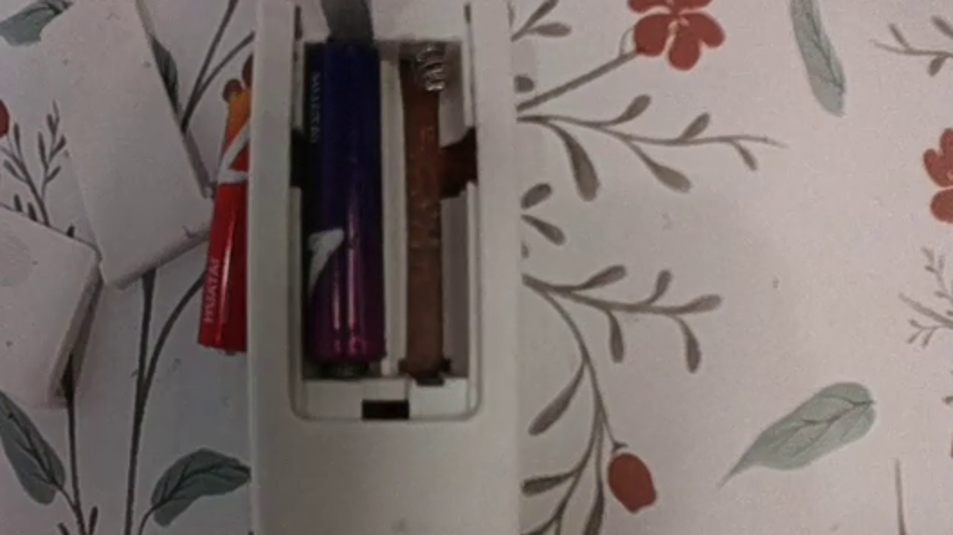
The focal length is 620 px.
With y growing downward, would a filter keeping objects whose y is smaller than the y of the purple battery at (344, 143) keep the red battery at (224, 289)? no
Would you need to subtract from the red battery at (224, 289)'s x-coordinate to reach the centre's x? no
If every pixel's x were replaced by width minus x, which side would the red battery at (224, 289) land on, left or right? right
